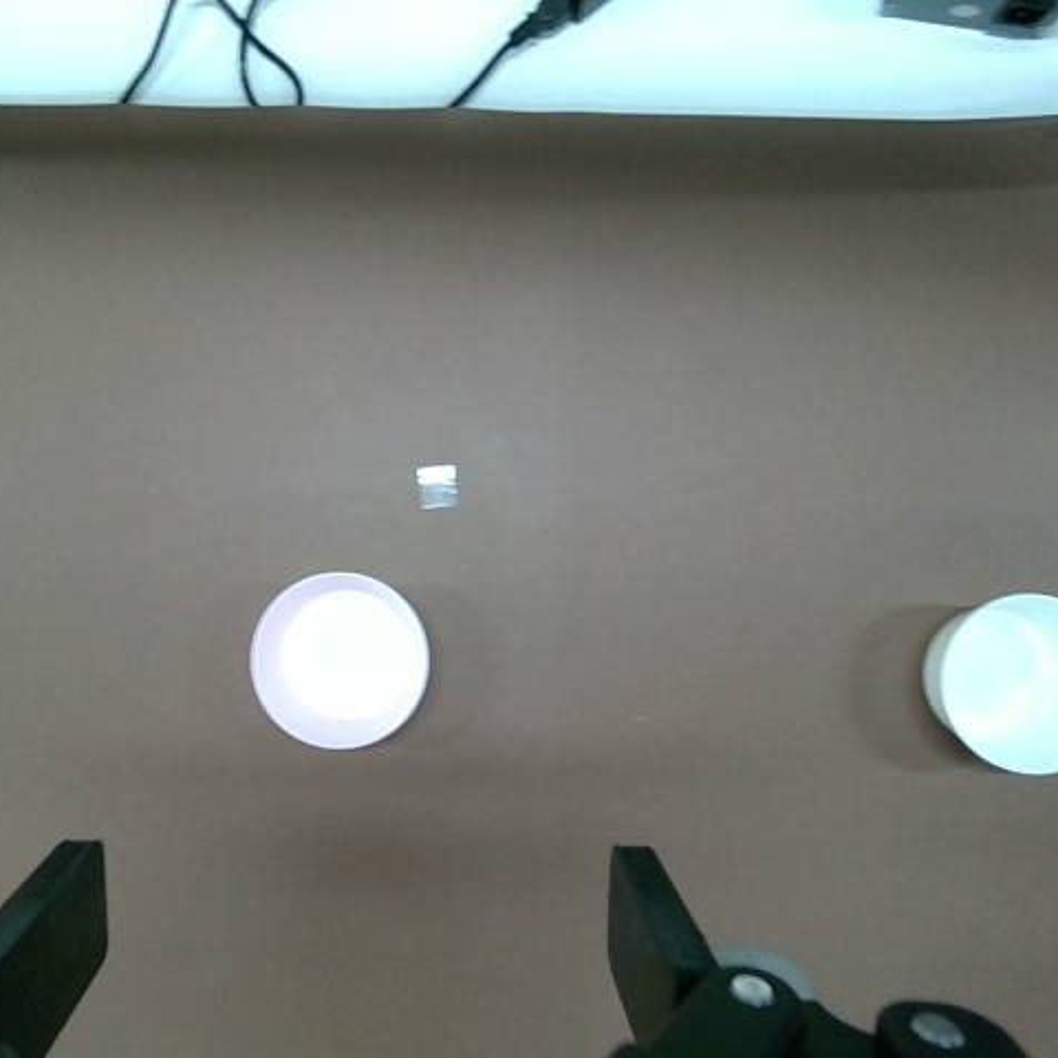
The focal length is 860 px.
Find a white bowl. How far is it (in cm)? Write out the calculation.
Pixel: (1017, 673)
Edge pixels: (1018, 596), (1018, 770)
Apparent size = 770 - 596 = 174 px
Actual size: about 11.8 cm
Depth = focal length * actual size / apparent size = 860 * 11.8 / 174 = 58.3 cm
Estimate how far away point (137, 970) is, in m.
0.617
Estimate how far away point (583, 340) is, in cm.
62.3
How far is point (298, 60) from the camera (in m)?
0.642
